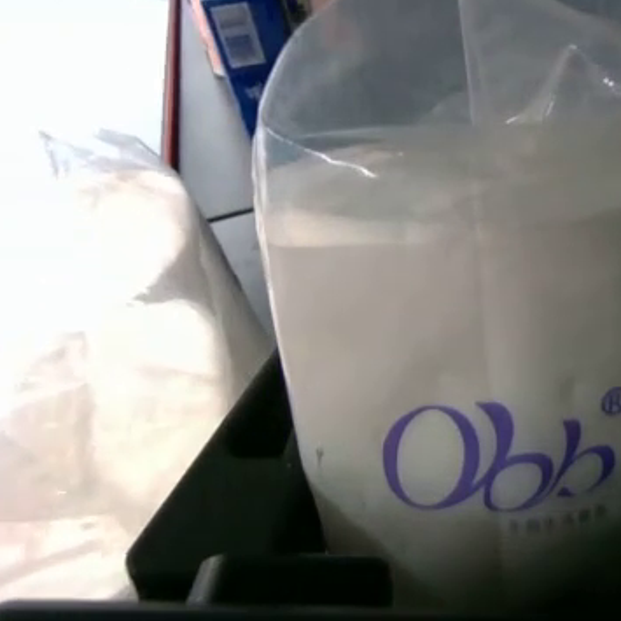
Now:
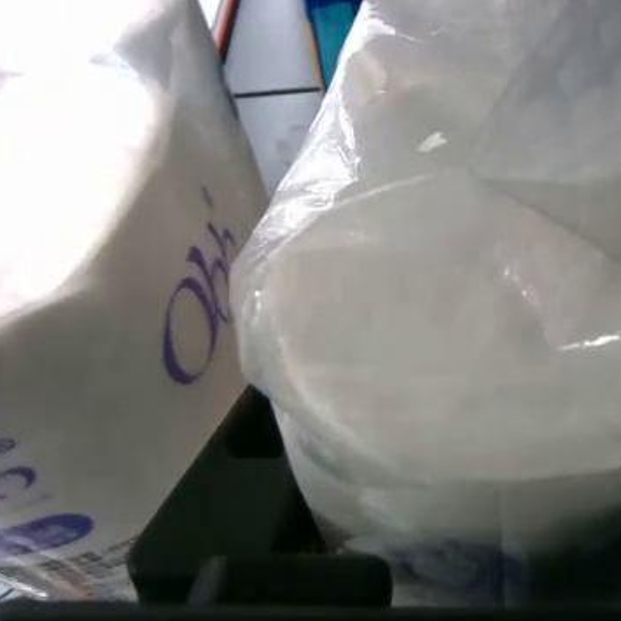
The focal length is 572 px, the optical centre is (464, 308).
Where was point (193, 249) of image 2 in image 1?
hidden
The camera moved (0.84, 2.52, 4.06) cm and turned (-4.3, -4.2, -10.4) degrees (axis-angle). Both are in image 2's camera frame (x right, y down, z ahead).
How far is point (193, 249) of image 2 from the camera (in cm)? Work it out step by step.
In image 1: hidden, so can't triangulate
Depth ≈ 11.0 cm
